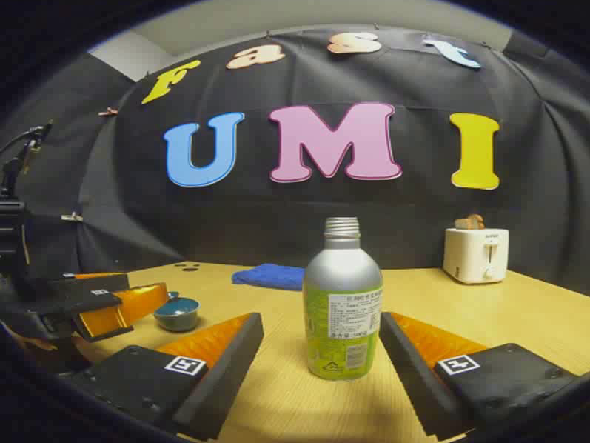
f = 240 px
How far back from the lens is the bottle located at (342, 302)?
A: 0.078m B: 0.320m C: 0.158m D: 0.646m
C: 0.158m
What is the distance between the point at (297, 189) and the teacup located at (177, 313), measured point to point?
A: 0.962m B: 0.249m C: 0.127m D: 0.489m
D: 0.489m
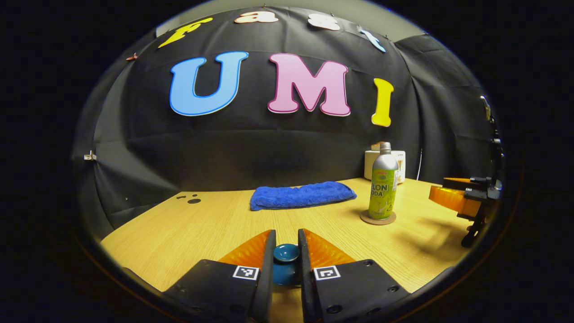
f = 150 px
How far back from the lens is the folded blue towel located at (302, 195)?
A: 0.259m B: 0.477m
B: 0.477m
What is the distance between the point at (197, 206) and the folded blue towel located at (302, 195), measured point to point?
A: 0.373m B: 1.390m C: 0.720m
A: 0.373m
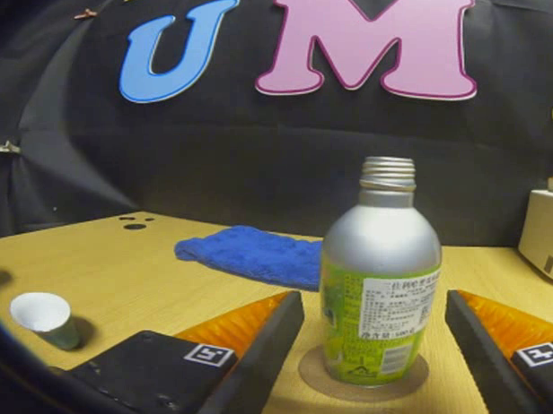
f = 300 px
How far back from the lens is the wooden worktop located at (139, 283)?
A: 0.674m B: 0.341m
B: 0.341m
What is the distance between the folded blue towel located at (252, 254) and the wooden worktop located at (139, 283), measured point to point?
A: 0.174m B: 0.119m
A: 0.174m
